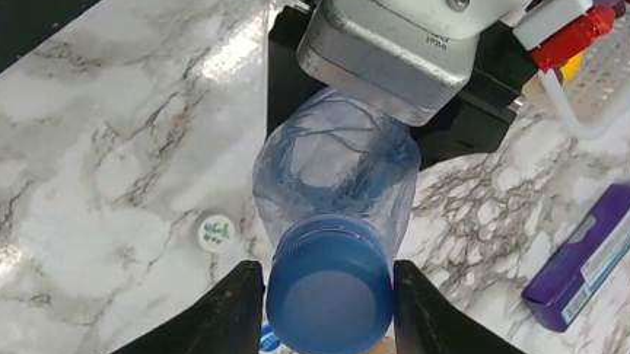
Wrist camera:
- Robot, is the bottle at (334, 178) under 68 millimetres from your finger tips? True or false?
- True
- The blue cap is how far from the camera? Use a full sentence.
- The range from the camera to the blue cap is 136 millimetres.
- Sideways move to line up with the blue cap, please. Use a full sentence.
- Measured sideways from the fingers, the position of the blue cap is 2 millimetres to the right.
